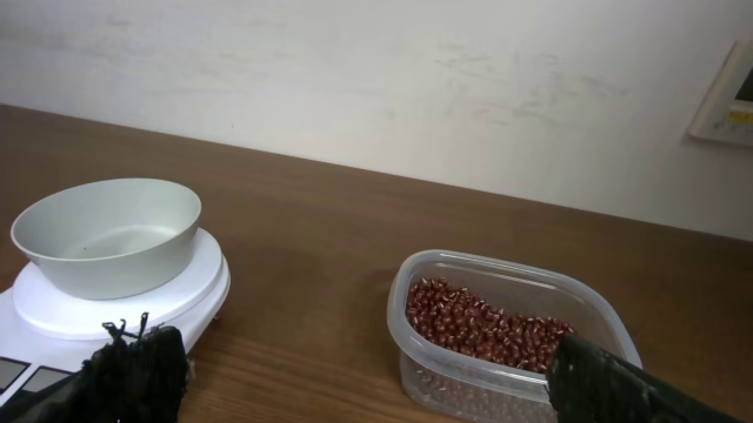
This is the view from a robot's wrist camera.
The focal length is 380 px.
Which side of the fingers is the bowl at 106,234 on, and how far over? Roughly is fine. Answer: left: 23 centimeters
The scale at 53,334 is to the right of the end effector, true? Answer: nope
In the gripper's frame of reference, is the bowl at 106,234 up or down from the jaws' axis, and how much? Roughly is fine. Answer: down: 8 centimeters
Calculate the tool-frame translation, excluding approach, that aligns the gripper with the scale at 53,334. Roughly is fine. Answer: left: 21 centimeters / down: 11 centimeters
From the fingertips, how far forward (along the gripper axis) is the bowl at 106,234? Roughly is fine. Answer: 22 centimeters
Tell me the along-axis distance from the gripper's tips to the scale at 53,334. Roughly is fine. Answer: 12 centimeters
